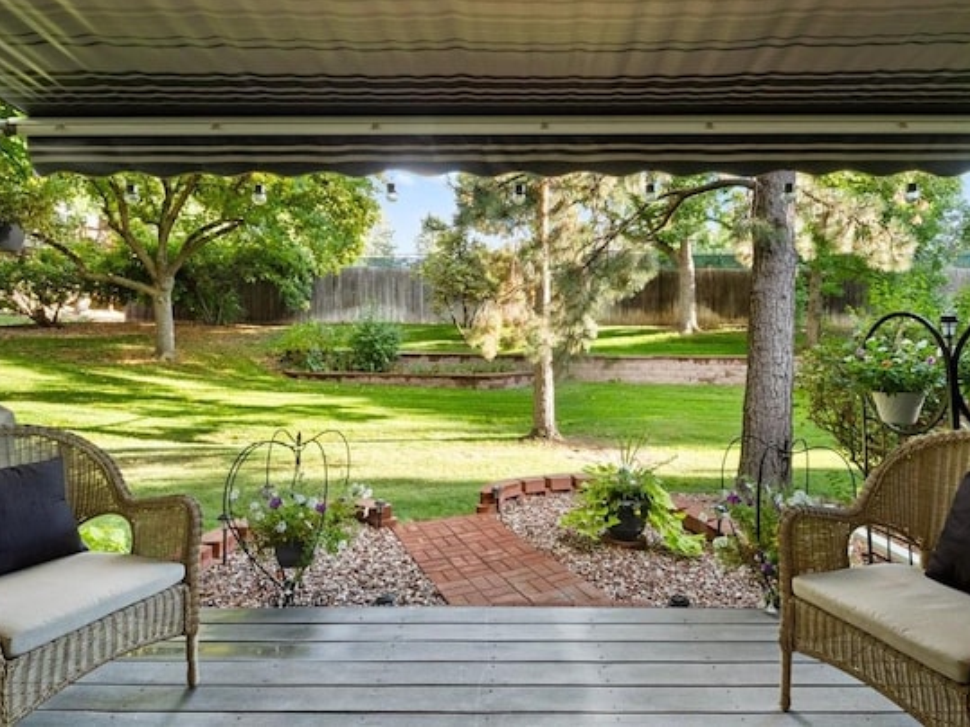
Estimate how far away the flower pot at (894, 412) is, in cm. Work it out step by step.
Endpoints: (870, 397), (925, 398)
Physical size ≈ 23.2 cm
Size in pixels = √((925 − 870)² + (398 − 397)²) = 55 px
Focal length ≈ 670 px
Distance from the camera = focal length × physical size ÷ size in pixels = 670 × 23.2 ÷ 55 = 282.6 cm
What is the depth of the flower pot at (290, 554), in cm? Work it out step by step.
Endpoints: (274, 554), (311, 554)
Physical size ≈ 16.5 cm
Size in pixels = 311 − 274 = 37 px
Distance from the camera = focal length × physical size ÷ size in pixels = 670 × 16.5 ÷ 37 = 298.8 cm
